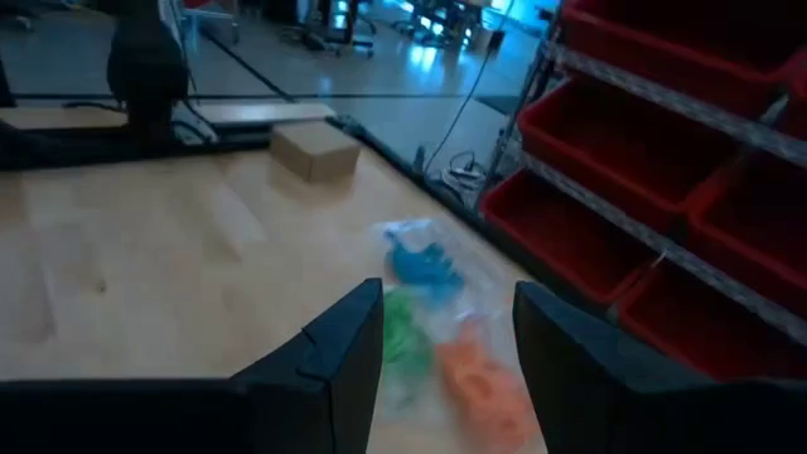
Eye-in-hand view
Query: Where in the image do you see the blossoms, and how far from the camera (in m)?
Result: Not visible
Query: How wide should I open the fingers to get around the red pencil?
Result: Red pencil not found
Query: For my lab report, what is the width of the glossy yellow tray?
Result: No glossy yellow tray visible
